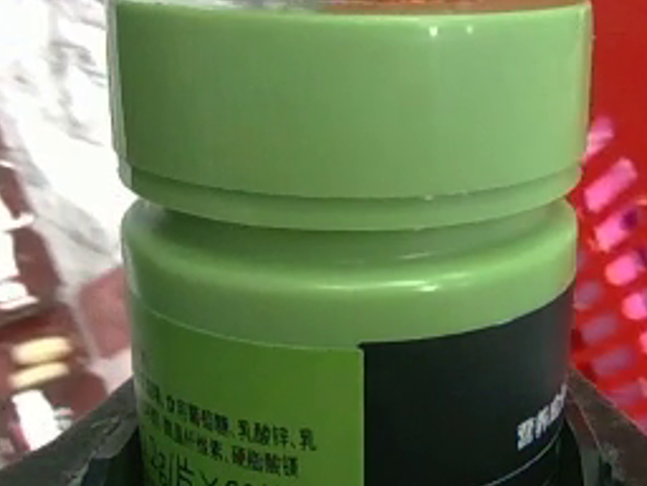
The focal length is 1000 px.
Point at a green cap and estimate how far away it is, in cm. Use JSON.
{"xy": [279, 102], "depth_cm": 8.2}
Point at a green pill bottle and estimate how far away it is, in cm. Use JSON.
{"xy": [352, 148], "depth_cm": 8.2}
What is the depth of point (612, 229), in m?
0.377
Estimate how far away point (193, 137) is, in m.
0.086
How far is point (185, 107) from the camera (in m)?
0.085
